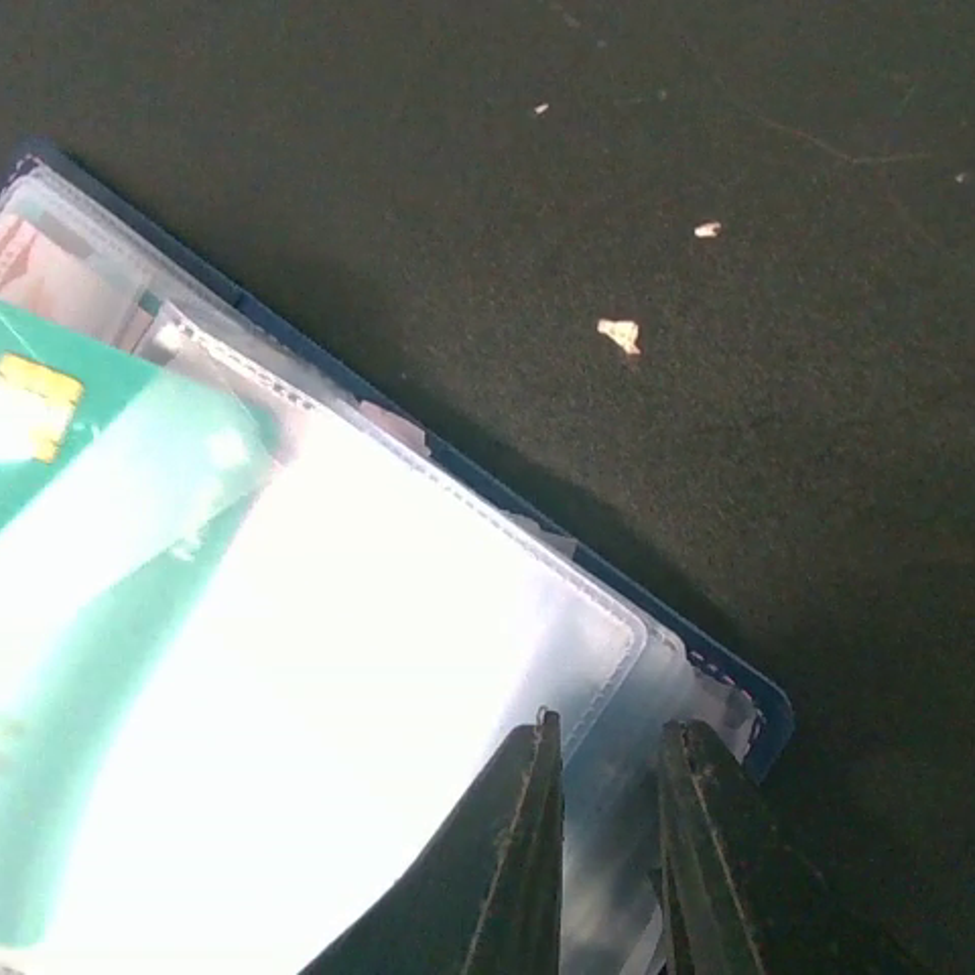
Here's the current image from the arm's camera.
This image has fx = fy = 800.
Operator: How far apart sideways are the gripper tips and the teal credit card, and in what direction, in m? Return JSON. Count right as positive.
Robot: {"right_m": -0.063}
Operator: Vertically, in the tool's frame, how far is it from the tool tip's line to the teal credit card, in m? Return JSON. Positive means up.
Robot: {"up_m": 0.031}
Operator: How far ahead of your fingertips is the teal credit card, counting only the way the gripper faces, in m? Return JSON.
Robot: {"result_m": 0.016}
